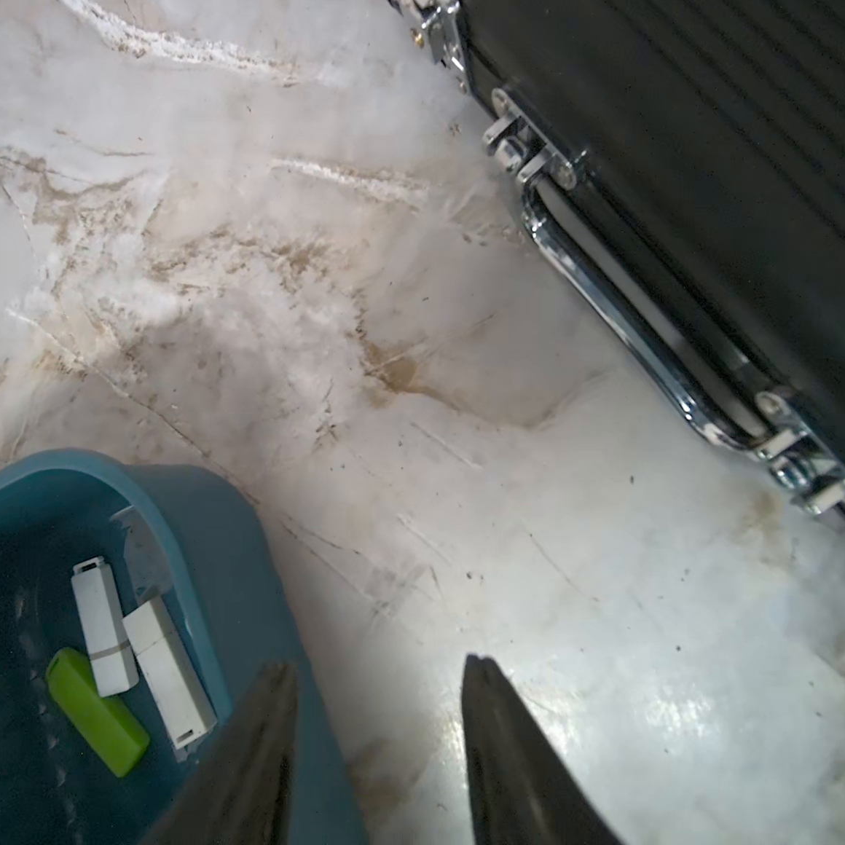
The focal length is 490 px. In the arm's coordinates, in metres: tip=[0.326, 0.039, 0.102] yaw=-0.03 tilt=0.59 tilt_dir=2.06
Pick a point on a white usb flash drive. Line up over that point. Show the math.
White usb flash drive: pixel (93, 582)
Going straight down, the gripper lands at: (462, 565)
Offset right in the picture ≈ -0.161 m
Offset up in the picture ≈ -0.018 m
Picture right, in the arm's axes = (cos(yaw), sin(yaw)) = (cos(-0.03), sin(-0.03)) = (1.000, -0.030)
Picture up, in the arm's axes = (-sin(yaw), cos(yaw)) = (0.030, 1.000)
Move = offset right · picture right + offset up · picture up = -0.161 · (1.000, -0.030) + (-0.018) · (0.030, 1.000) = (-0.162, -0.013) m
Goal = tip + move = (0.326, 0.039) + (-0.162, -0.013) = (0.164, 0.026) m
Distance to move = √((-0.162)² + (-0.013)²) = 0.163 m
Lined up before the move (within 0.02 m)? 0.163 ≥ 0.02, so no
